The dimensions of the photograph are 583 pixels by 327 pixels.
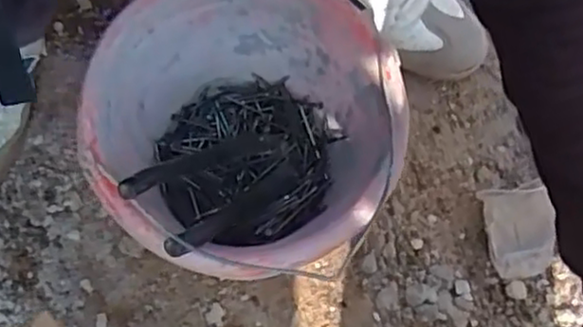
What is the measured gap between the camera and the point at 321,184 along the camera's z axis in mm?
632

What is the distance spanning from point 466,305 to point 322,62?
27.9 cm

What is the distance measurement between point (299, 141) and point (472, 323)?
0.802 ft

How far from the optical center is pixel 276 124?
647mm

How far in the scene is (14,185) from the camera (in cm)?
62.9

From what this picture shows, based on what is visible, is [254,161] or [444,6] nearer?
[254,161]

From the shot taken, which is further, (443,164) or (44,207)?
(443,164)

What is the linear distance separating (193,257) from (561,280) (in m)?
0.407

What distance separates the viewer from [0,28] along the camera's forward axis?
40.3 centimetres

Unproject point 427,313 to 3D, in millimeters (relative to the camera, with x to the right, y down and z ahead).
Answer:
(130, 144, 674)

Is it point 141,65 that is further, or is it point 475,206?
point 475,206

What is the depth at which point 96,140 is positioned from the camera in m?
0.505

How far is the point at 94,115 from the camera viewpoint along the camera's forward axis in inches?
20.17

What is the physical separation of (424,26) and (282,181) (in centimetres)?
20.9

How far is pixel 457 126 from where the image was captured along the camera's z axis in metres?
0.721

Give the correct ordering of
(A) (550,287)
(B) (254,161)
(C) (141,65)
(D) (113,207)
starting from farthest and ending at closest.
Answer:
1. (A) (550,287)
2. (B) (254,161)
3. (C) (141,65)
4. (D) (113,207)

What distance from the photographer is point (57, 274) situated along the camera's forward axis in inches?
23.88

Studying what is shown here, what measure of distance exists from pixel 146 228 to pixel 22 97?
12.3 centimetres

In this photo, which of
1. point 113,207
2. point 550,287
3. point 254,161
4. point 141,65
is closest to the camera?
point 113,207

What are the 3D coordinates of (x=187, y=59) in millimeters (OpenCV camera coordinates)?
(-94, -94, 624)

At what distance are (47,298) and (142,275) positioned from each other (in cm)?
8.5

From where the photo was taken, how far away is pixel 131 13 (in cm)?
53.5

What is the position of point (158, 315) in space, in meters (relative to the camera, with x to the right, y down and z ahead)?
(-0.121, 0.138, 0.624)
